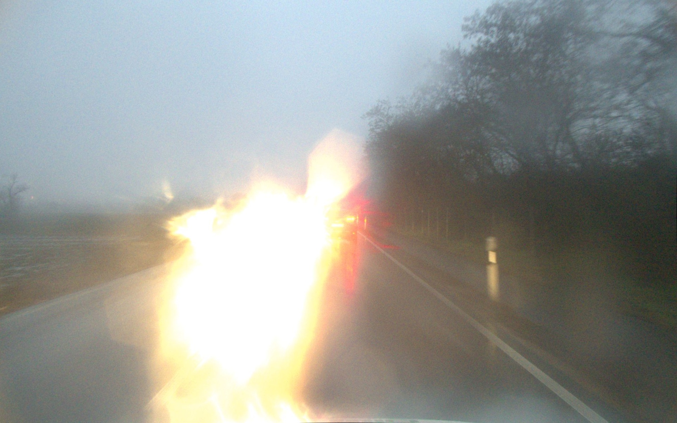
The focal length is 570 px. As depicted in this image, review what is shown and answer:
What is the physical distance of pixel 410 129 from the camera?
31.5 metres

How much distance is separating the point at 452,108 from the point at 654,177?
15018 mm

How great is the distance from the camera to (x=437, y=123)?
27.0m

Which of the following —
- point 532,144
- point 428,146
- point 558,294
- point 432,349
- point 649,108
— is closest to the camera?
point 432,349

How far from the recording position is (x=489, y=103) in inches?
929

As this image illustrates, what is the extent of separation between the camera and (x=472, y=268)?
9961mm

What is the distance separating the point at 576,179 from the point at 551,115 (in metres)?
6.50

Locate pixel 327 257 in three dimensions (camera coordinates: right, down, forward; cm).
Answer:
(-69, 195, 2380)

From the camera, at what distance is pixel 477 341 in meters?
6.95

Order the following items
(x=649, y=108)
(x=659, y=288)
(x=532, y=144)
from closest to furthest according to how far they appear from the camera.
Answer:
1. (x=659, y=288)
2. (x=649, y=108)
3. (x=532, y=144)

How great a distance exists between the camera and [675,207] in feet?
43.2

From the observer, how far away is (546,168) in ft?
70.6

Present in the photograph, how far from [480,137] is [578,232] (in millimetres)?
5394

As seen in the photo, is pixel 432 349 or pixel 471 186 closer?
pixel 432 349

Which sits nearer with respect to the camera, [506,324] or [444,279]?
[506,324]

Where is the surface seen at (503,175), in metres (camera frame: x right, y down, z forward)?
(8.01, -1.58, 28.59)

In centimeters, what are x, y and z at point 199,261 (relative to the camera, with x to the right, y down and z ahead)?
(-452, 158, 1777)

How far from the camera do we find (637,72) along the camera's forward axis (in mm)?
14339

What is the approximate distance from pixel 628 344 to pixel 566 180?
15.1m

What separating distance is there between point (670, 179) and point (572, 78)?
12355 mm

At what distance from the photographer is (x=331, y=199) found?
2395 cm

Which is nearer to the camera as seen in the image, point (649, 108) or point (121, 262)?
point (649, 108)

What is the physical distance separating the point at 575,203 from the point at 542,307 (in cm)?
1324
